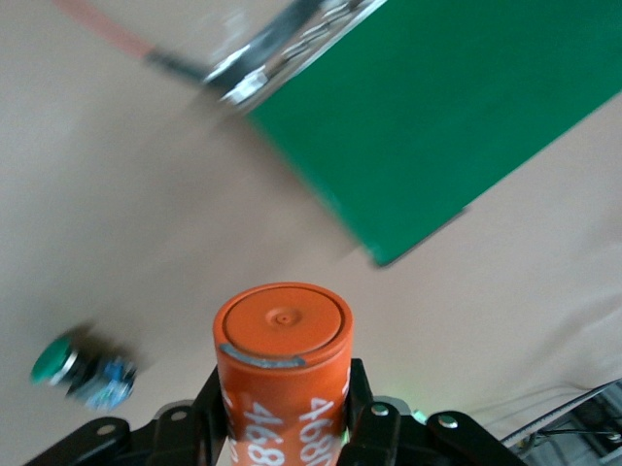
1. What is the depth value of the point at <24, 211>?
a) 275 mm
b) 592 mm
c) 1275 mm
a
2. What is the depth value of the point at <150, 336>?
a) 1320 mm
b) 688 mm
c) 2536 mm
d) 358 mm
d
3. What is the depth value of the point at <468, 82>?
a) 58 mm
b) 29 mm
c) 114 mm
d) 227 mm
d
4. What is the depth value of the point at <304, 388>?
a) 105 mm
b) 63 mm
a
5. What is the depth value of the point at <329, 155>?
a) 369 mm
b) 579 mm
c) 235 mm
c
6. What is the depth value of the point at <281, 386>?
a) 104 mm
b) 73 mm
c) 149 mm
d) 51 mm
a
